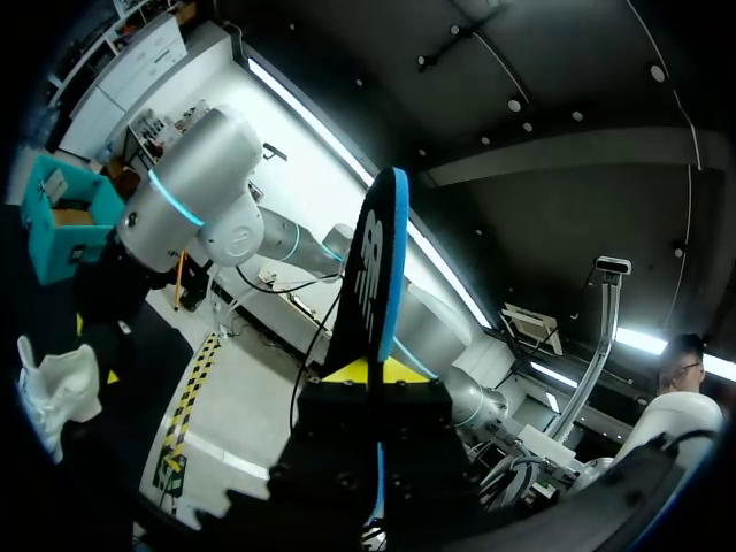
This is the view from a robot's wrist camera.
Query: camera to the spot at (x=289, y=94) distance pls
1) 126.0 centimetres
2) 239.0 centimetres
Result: 2) 239.0 centimetres
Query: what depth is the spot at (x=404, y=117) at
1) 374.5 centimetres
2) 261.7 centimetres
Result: 2) 261.7 centimetres
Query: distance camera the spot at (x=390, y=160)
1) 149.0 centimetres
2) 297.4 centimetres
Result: 2) 297.4 centimetres
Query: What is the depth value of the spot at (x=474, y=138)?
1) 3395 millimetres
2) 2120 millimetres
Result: 2) 2120 millimetres
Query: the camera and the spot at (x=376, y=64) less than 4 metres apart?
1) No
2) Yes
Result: 2) Yes
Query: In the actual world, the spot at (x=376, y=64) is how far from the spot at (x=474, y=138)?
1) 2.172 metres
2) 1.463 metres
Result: 2) 1.463 metres
